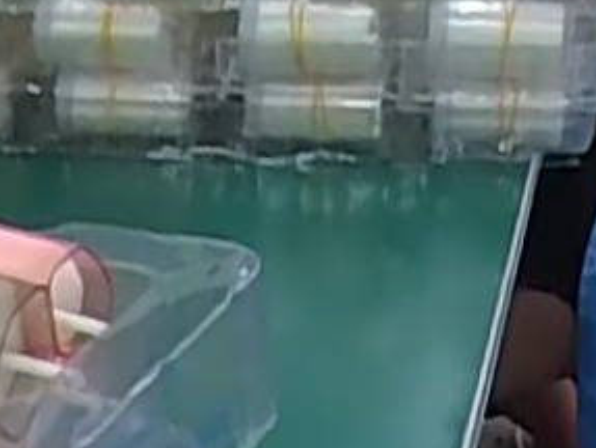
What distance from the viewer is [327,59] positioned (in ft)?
2.180

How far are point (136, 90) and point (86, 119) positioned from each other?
32mm

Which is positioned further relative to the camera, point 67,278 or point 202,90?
point 202,90

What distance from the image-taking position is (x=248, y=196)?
2.137 ft

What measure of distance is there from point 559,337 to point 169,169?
0.614 m

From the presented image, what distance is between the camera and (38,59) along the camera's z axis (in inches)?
26.76

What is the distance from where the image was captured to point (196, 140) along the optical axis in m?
0.678

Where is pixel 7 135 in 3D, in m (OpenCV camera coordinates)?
(-0.148, -0.045, 0.706)

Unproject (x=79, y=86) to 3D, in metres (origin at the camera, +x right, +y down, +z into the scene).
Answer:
(-0.107, -0.068, 0.682)

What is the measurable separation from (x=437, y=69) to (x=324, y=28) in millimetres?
56

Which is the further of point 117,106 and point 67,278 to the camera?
point 117,106

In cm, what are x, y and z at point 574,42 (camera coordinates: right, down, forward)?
(12.8, -8.4, 65.1)

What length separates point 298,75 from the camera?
65.8 centimetres

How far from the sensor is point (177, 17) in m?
0.680

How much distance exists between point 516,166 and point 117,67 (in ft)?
0.648

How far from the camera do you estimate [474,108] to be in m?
0.666

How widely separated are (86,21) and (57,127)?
0.203ft

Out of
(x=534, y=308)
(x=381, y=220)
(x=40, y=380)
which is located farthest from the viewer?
(x=534, y=308)

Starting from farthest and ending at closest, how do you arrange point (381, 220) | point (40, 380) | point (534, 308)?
point (534, 308) → point (381, 220) → point (40, 380)

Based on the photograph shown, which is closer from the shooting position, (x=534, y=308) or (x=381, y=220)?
(x=381, y=220)

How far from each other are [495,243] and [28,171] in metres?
0.226

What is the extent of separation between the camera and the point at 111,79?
0.679 m

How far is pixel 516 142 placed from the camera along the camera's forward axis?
67.3cm
